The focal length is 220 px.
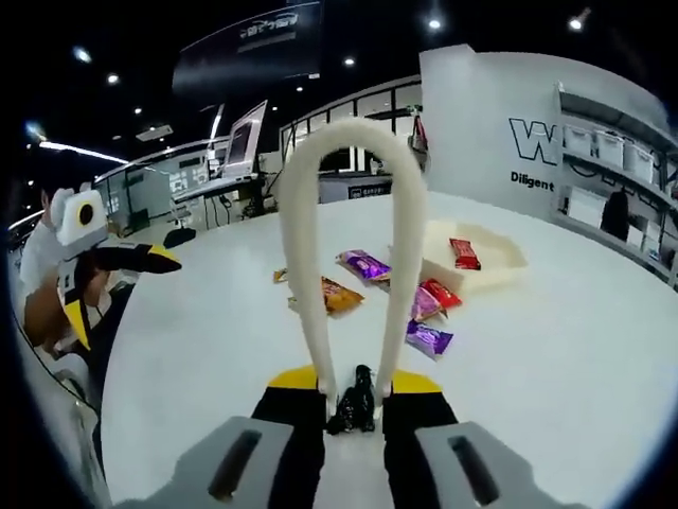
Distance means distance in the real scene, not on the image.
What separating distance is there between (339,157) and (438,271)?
3.022 metres

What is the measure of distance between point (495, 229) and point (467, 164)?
2346mm

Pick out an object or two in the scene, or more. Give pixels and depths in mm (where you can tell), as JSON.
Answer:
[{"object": "white table", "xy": [551, 371]}, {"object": "shallow cream container", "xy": [498, 255], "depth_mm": 305}]

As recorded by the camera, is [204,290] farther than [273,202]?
No

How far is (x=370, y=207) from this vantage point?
678 mm

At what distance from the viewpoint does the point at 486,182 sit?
2.212 meters

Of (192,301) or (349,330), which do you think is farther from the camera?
(192,301)

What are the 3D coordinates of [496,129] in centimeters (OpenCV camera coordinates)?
(170.6, -162.6, 185.3)

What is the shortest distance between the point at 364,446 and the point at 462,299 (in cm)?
18.2

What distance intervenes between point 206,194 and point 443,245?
23.31 inches

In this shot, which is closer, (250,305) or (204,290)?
(250,305)

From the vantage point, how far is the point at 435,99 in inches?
82.43

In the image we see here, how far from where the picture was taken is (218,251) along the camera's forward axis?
14.74 inches

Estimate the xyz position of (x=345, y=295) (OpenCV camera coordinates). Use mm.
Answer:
(-6, 27, 217)

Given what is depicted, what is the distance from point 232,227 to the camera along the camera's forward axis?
1.770 feet

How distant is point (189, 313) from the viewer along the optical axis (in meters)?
0.202

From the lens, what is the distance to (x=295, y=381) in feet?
0.274

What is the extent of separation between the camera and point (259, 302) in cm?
22.7
